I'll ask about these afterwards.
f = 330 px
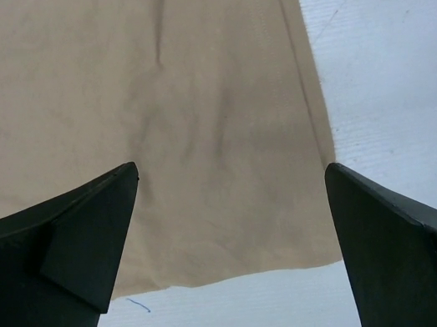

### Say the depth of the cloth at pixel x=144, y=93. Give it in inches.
10.1 inches

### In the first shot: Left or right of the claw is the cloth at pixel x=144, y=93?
left

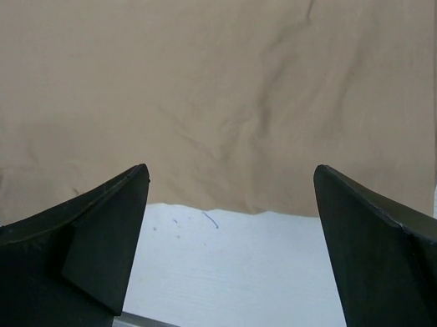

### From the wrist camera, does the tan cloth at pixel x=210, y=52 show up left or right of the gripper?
left

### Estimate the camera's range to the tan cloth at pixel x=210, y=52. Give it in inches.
13.0 inches

